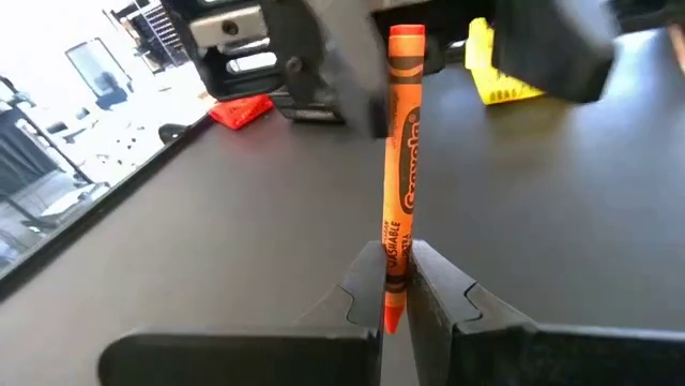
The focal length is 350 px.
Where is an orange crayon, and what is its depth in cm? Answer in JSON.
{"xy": [408, 35], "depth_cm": 7.6}
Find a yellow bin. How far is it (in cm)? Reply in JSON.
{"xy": [500, 87], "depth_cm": 36.6}
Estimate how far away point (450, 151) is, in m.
0.35
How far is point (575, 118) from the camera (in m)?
0.32
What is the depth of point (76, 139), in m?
3.60
